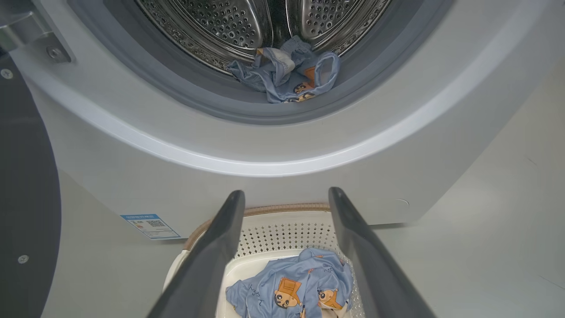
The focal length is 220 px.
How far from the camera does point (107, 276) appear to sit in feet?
1.442

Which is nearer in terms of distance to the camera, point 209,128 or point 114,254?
point 209,128

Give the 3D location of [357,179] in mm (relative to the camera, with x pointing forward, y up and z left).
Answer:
(335, -40, -115)

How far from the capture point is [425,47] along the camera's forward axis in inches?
8.26

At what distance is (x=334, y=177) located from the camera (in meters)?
0.330

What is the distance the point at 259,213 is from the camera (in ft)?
1.248

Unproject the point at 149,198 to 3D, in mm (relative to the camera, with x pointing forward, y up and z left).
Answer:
(359, -74, 218)

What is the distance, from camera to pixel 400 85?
0.240m

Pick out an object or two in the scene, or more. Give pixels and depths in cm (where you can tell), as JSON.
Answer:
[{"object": "washing machine door", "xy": [21, 177]}, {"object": "perforated steel drum", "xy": [212, 21]}, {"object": "grey gasket", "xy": [185, 88], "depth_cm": 24.5}]

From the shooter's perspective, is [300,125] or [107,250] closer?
[300,125]

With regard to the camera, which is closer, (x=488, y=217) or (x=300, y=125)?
(x=300, y=125)

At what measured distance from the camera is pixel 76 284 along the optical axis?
42.8 cm

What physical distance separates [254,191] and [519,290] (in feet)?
1.827

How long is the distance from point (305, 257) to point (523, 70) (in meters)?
0.407

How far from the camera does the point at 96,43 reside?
204mm

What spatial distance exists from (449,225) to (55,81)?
72.9 centimetres

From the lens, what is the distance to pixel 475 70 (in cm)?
22.1

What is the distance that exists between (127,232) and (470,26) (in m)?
0.683
